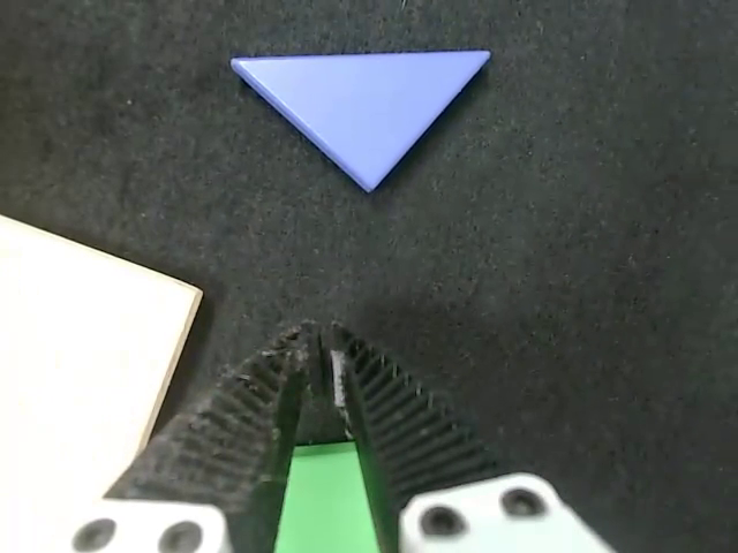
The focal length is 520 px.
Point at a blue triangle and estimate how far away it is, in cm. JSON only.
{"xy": [363, 104], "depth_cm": 13.5}
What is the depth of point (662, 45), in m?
0.15
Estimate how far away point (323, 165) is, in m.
0.14
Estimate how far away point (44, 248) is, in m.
0.13
